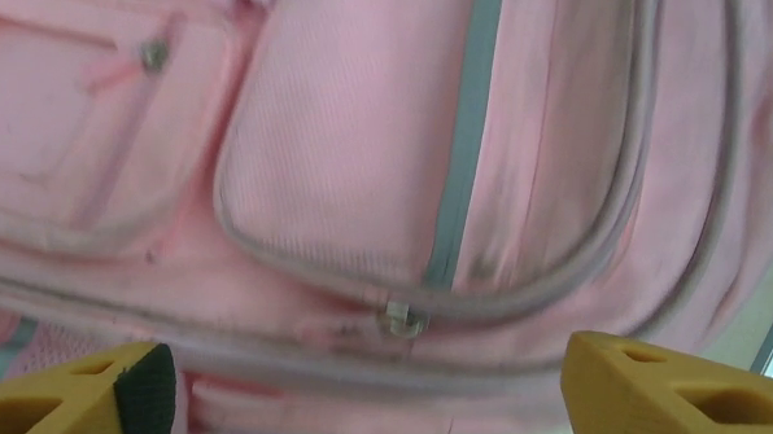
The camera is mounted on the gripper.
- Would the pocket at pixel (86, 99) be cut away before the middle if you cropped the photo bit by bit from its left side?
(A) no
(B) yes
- B
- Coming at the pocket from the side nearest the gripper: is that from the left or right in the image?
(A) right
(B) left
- A
